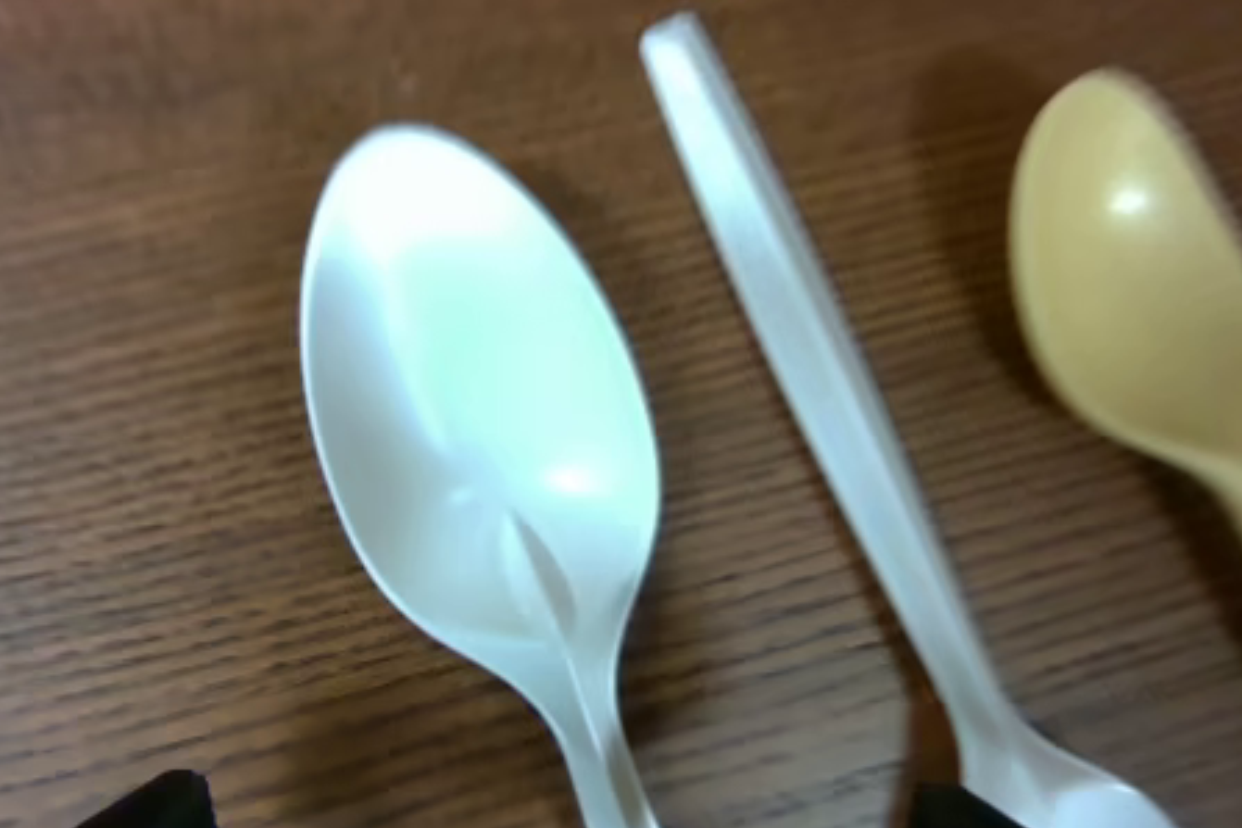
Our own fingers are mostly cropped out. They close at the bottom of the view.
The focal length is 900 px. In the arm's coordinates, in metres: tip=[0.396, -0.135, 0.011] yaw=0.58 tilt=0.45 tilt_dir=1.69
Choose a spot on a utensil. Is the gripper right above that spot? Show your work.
Utensil: at (1062, 798)
Spot straight below the gripper: (524, 756)
Gap right in the picture ≈ 0.071 m
Gap up in the picture ≈ -0.007 m
Picture right, in the arm's axes = (cos(yaw), sin(yaw)) = (cos(0.58), sin(0.58)) = (0.836, 0.548)
Picture up, in the arm's axes = (-sin(yaw), cos(yaw)) = (-0.548, 0.836)
Move = gap right · picture right + gap up · picture up = 0.071 · (0.836, 0.548) + (-0.007) · (-0.548, 0.836) = (0.063, 0.033) m
New position = tip + move = (0.396, -0.135) + (0.063, 0.033) = (0.459, -0.102) m
Distance to move = √(0.063² + 0.033²) = 0.071 m
Lined up (within 0.02 m)? 0.071 ≥ 0.02, so no
